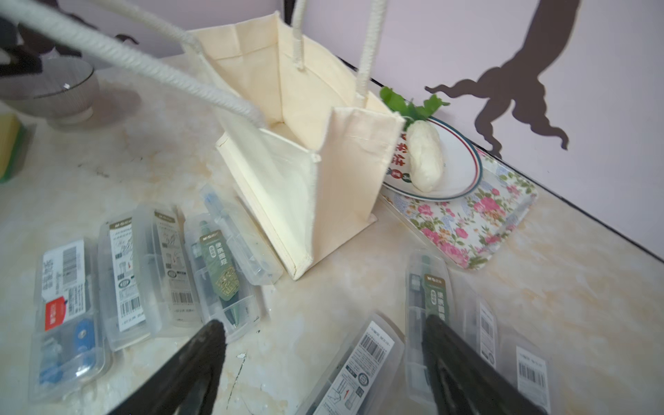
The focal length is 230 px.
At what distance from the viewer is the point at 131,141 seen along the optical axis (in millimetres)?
346

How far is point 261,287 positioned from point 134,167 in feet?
0.794

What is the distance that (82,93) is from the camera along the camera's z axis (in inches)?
12.82

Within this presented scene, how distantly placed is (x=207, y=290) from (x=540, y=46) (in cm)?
54.8

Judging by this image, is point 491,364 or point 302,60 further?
point 302,60

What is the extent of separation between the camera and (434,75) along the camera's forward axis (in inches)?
18.62

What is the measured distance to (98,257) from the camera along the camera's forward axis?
0.237m

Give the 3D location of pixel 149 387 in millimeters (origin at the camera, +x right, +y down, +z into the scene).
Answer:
(-47, 48, 63)

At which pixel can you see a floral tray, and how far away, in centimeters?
(477, 223), 31.3 centimeters

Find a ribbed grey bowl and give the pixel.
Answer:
[54,90]

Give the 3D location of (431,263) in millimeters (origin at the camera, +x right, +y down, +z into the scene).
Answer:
(119, 65, 255)

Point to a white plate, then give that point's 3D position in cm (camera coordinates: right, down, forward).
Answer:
[460, 162], at (21.3, -5.5, 35.9)

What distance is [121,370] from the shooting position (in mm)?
191

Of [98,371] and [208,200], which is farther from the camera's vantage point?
[208,200]

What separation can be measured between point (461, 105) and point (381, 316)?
420 millimetres

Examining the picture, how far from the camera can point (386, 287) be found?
9.90 inches

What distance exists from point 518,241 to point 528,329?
0.358 feet

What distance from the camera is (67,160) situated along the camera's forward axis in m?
0.311

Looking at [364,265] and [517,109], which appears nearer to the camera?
[364,265]

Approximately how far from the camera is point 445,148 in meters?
0.380
